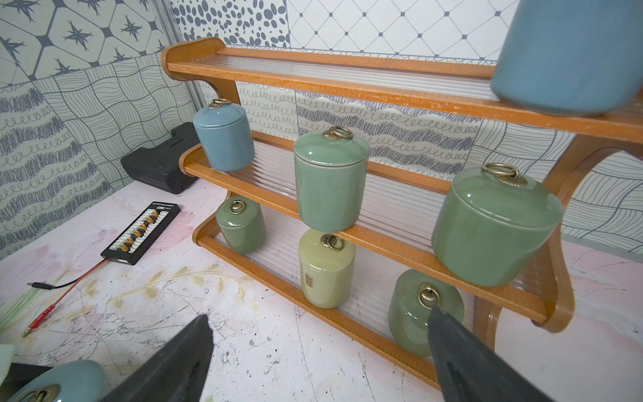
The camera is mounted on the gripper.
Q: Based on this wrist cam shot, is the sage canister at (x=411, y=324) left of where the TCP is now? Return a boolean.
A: false
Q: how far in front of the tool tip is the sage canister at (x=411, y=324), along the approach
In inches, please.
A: 4.1
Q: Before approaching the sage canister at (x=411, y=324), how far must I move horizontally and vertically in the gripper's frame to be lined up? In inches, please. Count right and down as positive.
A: 4.1, 5.7
